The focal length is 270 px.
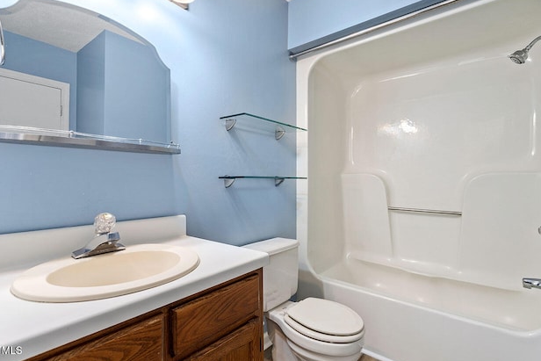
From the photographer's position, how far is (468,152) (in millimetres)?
1938

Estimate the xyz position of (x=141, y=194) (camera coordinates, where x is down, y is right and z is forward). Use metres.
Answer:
(0.06, -0.54, 1.14)

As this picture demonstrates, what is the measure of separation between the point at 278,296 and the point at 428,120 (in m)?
1.74

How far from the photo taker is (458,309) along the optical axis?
1819mm

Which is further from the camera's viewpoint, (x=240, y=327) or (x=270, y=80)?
(x=270, y=80)

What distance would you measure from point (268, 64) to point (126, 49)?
0.95 meters

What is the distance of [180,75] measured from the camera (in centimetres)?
129

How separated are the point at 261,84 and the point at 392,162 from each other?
1298 millimetres

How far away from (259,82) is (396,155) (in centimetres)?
131

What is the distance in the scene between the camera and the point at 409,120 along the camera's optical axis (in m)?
2.19

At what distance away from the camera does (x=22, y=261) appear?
834 mm

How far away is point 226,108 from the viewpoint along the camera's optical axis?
1503mm

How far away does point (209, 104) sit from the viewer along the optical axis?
4.64 ft

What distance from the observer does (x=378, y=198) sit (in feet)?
7.38

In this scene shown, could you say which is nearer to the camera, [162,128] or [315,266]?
[162,128]

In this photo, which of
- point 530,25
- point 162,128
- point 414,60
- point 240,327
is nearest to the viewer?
point 240,327

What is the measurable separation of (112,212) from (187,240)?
0.31 m

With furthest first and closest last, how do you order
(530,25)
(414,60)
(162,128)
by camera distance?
(414,60) > (530,25) > (162,128)

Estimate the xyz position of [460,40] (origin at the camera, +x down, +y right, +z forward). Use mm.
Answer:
(-935, 1274, 1778)

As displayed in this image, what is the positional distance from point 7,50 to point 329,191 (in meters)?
2.03

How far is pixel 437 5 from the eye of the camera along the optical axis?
1443 mm

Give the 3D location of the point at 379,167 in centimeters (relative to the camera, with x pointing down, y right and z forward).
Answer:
(-12, 95, 233)

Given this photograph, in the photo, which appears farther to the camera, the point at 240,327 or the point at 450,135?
the point at 450,135
